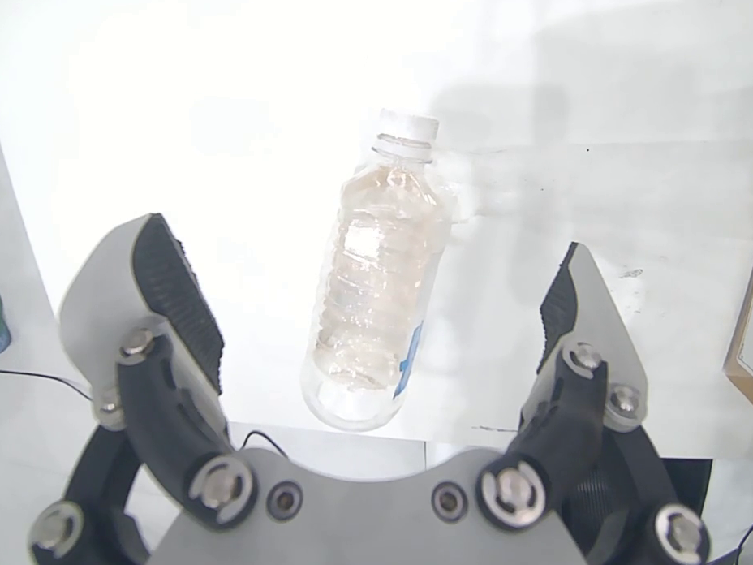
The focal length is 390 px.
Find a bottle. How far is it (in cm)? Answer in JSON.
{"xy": [394, 225], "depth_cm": 19.7}
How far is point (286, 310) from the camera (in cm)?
28.0
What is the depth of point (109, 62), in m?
0.24
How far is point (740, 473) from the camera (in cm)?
58.4
